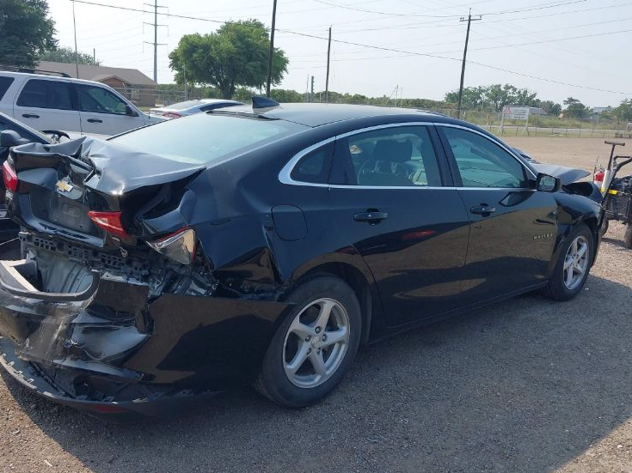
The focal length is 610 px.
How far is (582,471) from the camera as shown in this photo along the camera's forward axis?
314 centimetres

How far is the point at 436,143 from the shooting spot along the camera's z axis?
169 inches

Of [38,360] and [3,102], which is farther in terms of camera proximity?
[3,102]

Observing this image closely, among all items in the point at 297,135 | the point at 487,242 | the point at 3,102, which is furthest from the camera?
the point at 3,102

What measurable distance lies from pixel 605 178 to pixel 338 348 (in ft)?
20.2

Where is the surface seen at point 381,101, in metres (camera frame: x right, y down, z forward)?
(4.95, -10.24, 45.89)

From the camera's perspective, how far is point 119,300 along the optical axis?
2.87 m

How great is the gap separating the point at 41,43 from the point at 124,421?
153 feet

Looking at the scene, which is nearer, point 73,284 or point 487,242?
point 73,284

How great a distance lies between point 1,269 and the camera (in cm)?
358

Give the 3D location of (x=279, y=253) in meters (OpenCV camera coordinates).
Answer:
(-0.19, 0.09, 3.13)

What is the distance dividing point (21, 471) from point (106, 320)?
791 mm

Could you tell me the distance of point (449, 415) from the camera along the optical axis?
11.8 feet

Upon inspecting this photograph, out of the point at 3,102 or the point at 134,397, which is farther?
the point at 3,102

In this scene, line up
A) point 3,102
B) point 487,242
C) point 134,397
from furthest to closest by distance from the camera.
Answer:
point 3,102 → point 487,242 → point 134,397

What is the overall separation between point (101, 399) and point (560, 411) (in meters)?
2.64

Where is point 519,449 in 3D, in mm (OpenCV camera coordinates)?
(1085, 1135, 3282)

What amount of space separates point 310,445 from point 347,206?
1332mm

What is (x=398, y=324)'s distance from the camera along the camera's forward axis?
13.3 ft

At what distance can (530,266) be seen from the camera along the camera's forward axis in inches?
200

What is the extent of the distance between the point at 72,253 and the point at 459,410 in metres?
2.40

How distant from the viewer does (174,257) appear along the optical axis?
9.36ft

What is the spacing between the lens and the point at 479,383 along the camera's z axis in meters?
4.00
